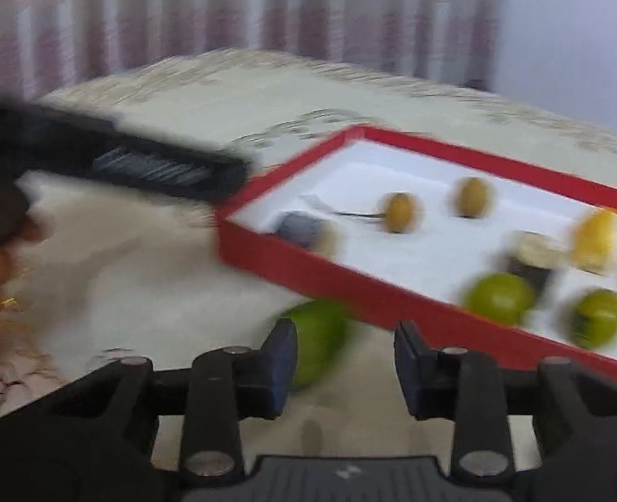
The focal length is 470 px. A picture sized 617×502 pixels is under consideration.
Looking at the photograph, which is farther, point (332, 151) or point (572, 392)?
point (332, 151)

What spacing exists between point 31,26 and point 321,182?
790mm

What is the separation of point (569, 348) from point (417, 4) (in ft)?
3.923

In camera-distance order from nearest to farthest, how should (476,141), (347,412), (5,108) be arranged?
(5,108) < (347,412) < (476,141)

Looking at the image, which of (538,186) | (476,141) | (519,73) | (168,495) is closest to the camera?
(168,495)

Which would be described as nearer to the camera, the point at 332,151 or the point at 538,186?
the point at 538,186

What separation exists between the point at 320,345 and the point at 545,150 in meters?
0.384

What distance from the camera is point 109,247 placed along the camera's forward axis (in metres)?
0.289

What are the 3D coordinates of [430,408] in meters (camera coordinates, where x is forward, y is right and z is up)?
(0.093, 0.025, -0.034)

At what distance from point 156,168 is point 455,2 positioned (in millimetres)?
1300

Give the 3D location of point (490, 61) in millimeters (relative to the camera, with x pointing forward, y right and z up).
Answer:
(1254, 548, 570)

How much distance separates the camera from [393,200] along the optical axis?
0.297 meters

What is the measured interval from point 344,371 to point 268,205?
140mm

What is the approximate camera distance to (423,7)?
112.9 cm

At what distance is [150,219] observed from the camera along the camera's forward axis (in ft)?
1.048

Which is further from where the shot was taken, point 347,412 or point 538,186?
point 538,186

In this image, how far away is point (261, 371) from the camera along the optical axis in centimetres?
9.3

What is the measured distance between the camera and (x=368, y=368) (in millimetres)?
214

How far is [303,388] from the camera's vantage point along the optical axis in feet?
0.665

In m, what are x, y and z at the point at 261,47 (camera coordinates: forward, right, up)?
(0.990, -0.114, 0.460)

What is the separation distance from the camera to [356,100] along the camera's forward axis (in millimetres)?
561

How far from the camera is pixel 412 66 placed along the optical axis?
1.223 m

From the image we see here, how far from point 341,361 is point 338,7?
995 mm
